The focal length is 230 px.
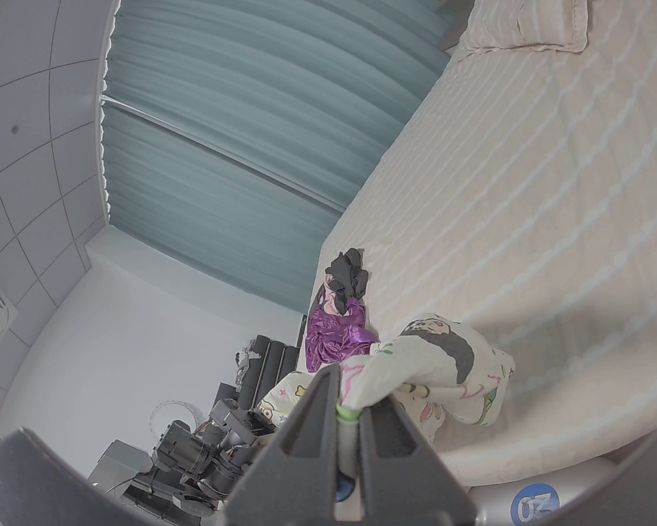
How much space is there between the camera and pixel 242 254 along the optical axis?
2.405m

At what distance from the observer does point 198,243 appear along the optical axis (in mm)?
2361

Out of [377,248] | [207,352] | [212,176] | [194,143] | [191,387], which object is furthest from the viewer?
[207,352]

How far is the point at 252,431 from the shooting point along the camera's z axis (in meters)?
0.235

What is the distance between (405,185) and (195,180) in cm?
182.7

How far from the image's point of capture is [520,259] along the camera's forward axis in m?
0.302

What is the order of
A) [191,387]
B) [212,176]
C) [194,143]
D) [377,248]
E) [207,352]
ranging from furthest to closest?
[207,352] → [191,387] → [212,176] → [194,143] → [377,248]

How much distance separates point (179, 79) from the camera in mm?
1241

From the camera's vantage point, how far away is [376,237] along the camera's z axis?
91.1 cm

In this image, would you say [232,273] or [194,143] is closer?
[194,143]

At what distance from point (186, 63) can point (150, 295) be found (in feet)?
7.827

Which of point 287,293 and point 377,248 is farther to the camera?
point 287,293

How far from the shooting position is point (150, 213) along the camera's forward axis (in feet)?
6.987

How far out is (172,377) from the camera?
81.31 inches

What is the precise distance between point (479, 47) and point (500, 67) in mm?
235

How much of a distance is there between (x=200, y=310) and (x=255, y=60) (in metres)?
2.409

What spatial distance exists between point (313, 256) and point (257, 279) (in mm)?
791

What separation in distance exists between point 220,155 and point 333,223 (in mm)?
1101

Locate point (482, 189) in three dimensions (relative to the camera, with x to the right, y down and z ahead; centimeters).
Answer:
(34.2, -16.0, 43.7)

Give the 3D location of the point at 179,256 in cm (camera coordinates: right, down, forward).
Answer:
(-180.0, -5.1, 253.9)

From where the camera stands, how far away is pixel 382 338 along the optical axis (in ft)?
1.956

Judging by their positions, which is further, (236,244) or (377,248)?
(236,244)

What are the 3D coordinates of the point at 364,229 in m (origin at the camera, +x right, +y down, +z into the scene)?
(0.170, -0.158, 1.092)
